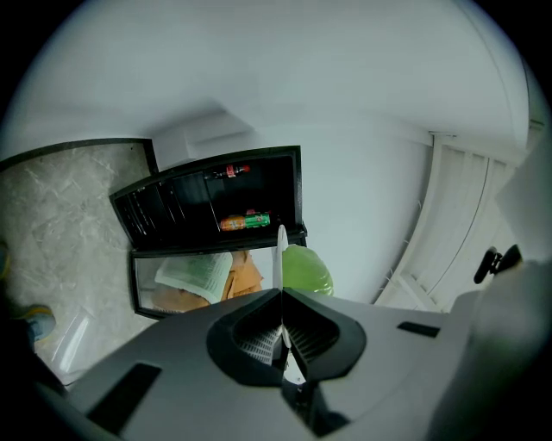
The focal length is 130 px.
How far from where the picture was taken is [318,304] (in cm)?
6.8

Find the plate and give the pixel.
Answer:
(280, 250)

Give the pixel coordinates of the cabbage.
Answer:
(306,269)

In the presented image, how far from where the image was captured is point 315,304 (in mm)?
69
